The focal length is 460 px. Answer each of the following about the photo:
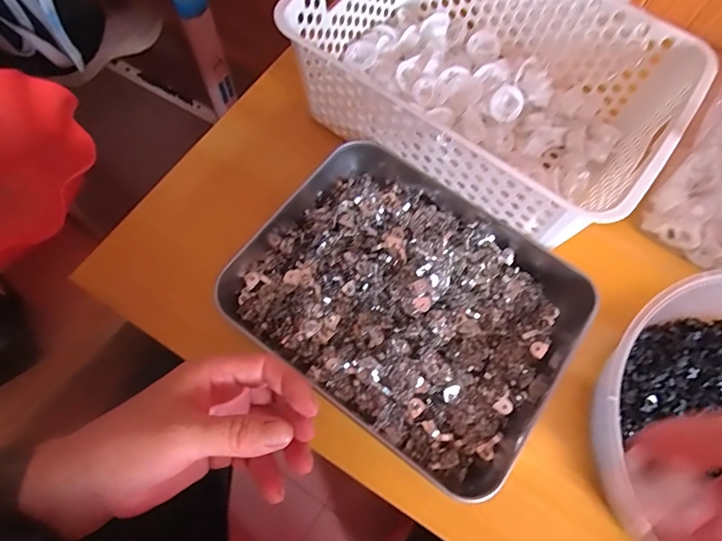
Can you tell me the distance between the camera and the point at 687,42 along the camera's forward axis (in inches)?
14.56

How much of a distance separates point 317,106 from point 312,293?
0.584ft

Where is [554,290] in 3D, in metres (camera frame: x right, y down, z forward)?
(0.162, 0.017, 0.381)

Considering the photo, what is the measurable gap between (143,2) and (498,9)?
857 millimetres

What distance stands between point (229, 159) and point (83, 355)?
0.785ft

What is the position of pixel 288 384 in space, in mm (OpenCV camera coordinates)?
(-40, 63, 251)

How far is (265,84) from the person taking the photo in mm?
473

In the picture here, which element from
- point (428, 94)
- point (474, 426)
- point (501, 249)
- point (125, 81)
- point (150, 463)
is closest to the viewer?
point (150, 463)

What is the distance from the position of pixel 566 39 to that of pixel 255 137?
311mm

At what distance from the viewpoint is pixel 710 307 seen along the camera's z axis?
15.07 inches

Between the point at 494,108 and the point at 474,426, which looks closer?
the point at 474,426

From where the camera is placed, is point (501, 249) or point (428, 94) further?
point (428, 94)

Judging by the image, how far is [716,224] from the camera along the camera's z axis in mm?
397

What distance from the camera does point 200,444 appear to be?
22.7cm

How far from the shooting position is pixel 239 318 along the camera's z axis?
1.228ft

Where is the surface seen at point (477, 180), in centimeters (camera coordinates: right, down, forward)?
(9.1, -7.0, 35.5)

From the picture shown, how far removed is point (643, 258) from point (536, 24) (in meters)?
0.24

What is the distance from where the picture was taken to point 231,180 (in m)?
0.45

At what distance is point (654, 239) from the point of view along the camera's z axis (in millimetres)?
422

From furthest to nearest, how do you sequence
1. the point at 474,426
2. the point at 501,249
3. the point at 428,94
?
the point at 428,94 → the point at 501,249 → the point at 474,426

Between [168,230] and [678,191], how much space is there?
465 mm

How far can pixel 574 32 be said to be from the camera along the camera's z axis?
1.368 feet

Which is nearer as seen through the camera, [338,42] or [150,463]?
[150,463]
